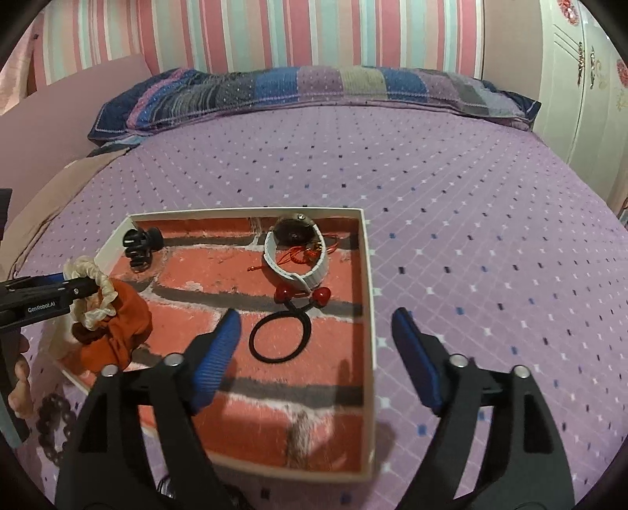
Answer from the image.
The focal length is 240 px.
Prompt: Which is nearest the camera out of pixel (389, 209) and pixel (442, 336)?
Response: Pixel (442, 336)

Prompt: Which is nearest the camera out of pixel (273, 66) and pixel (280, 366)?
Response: Pixel (280, 366)

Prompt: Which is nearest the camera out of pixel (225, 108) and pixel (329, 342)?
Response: Pixel (329, 342)

